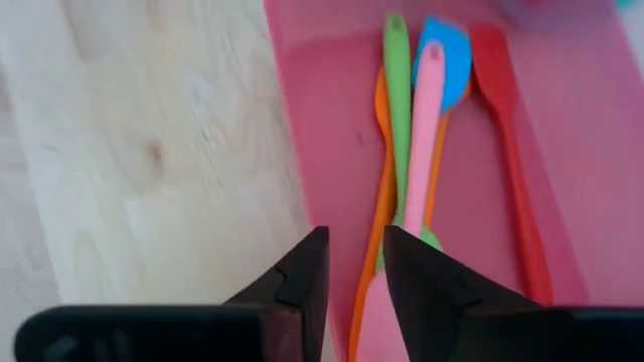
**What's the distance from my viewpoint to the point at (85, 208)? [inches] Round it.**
Depth: 8 in.

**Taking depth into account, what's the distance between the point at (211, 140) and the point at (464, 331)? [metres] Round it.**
0.19 m or so.

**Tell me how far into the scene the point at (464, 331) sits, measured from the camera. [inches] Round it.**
Depth: 2 in.

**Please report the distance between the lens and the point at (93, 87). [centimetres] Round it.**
21 cm or so.

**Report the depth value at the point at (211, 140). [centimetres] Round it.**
That's 21 cm.

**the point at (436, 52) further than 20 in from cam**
No

